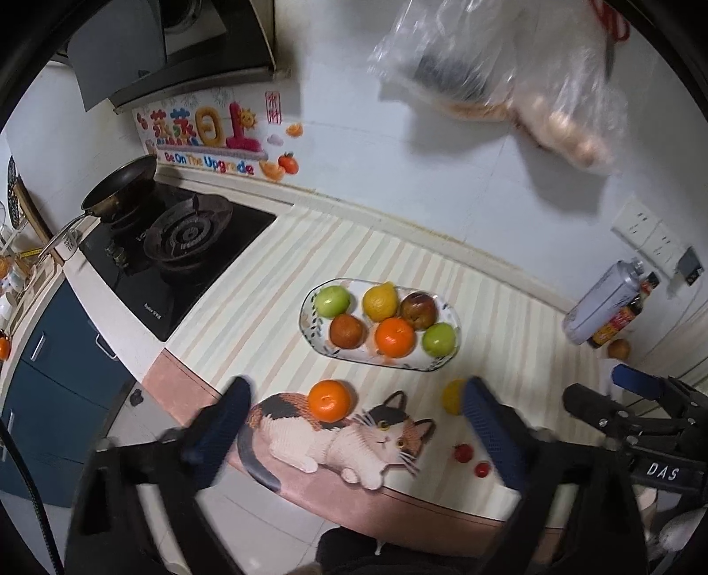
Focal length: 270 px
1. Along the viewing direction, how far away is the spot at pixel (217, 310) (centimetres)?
47.8cm
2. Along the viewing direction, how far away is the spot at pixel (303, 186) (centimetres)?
62.7cm
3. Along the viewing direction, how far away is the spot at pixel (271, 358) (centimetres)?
43.3cm
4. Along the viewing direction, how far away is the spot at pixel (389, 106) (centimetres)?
38.6cm
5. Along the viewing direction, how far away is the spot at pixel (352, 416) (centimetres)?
38.8cm
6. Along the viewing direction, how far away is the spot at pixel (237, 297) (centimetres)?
49.8cm
